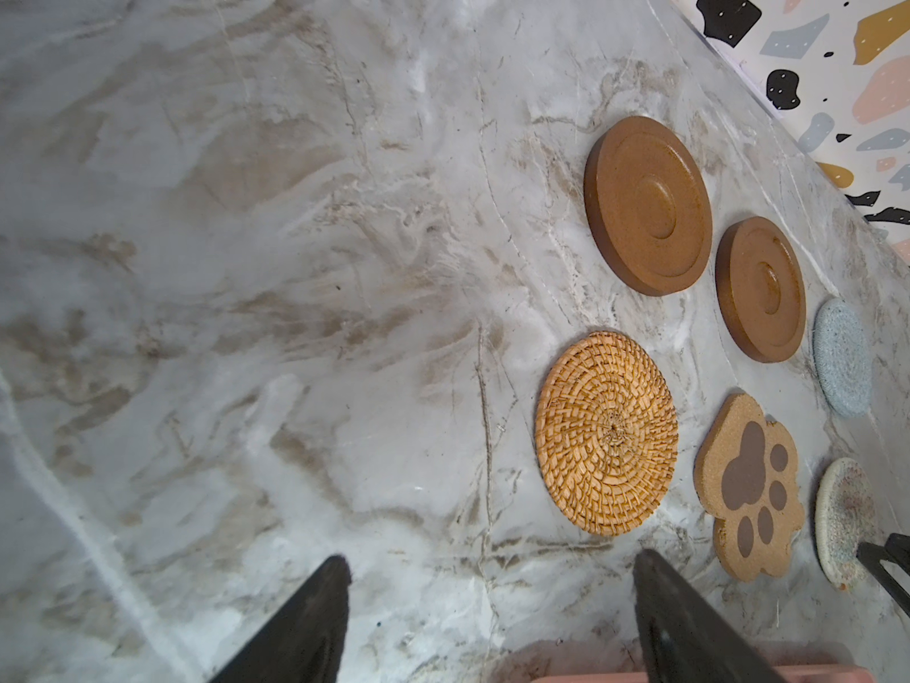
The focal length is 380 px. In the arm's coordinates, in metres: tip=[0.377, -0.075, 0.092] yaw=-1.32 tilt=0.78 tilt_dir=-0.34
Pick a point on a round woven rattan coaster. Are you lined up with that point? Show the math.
Round woven rattan coaster: at (604, 420)
Going straight down, the gripper lands at: (400, 509)
Gap right in the picture ≈ 0.113 m
Gap up in the picture ≈ 0.034 m
Picture right, in the arm's axes = (cos(yaw), sin(yaw)) = (cos(-1.32), sin(-1.32)) = (0.248, -0.969)
Picture up, in the arm's axes = (-sin(yaw), cos(yaw)) = (0.969, 0.248)
Move = gap right · picture right + gap up · picture up = 0.113 · (0.248, -0.969) + 0.034 · (0.969, 0.248) = (0.061, -0.101) m
Goal = tip + move = (0.377, -0.075) + (0.061, -0.101) = (0.438, -0.176) m
Distance to move = √(0.061² + (-0.101)²) = 0.118 m
Lined up (within 0.02 m)? 0.118 ≥ 0.02, so no
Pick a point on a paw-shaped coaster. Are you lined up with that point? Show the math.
Paw-shaped coaster: at (744, 470)
Going straight down, the gripper lands at: (400, 509)
Gap right in the picture ≈ 0.242 m
Gap up in the picture ≈ 0.000 m
Picture right, in the arm's axes = (cos(yaw), sin(yaw)) = (cos(-1.32), sin(-1.32)) = (0.248, -0.969)
Picture up, in the arm's axes = (-sin(yaw), cos(yaw)) = (0.969, 0.248)
Move = gap right · picture right + gap up · picture up = 0.242 · (0.248, -0.969) + 0.000 · (0.969, 0.248) = (0.060, -0.234) m
Goal = tip + move = (0.377, -0.075) + (0.060, -0.234) = (0.437, -0.309) m
Distance to move = √(0.060² + (-0.234)²) = 0.242 m
Lined up (within 0.02 m)? 0.242 ≥ 0.02, so no
